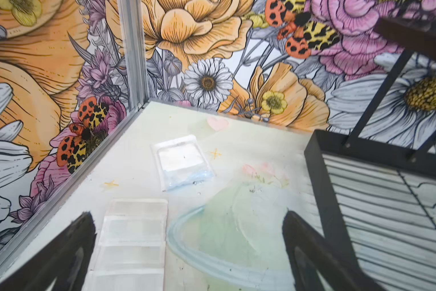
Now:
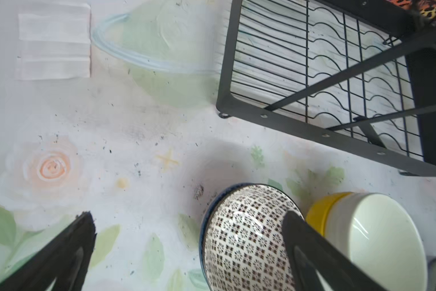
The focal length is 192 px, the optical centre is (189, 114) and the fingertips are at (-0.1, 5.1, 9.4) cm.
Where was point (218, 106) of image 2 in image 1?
out of view
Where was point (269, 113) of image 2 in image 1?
out of view
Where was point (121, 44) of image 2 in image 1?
[197, 246]
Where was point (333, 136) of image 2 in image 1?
out of view
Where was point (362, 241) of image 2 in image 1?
out of view
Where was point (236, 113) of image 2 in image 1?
out of view
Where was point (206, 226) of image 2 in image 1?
out of view
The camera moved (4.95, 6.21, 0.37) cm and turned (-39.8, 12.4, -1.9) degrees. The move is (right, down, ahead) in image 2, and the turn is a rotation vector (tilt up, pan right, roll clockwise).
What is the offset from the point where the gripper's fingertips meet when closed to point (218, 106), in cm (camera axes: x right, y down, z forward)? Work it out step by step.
Match in image 1: out of view, so can't triangulate
Depth ≈ 27.9 cm
Right of the camera = (x - centre x) * depth / focal length = (218 - 189) * 27.9 / 192 = 4.2 cm
Down from the camera = (y - centre y) * depth / focal length = (106 - 114) * 27.9 / 192 = -1.2 cm
Offset = (right, down, depth) - fingertips = (4.2, -1.2, 27.9) - (-0.1, 5.1, 9.4) = (4.3, -6.3, 18.5) cm
Is that point where the fingertips would close? no
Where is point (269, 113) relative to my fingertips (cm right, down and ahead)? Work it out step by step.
Match in image 1: out of view, so can't triangulate
Depth ≈ 25.1 cm
Right of the camera ≈ 10.6 cm
Down from the camera ≈ -0.2 cm
Offset = (right, down, depth) - fingertips = (10.6, -0.2, 25.1) - (-0.1, 5.1, 9.4) = (10.7, -5.3, 15.7) cm
Is that point where the fingertips would close? no
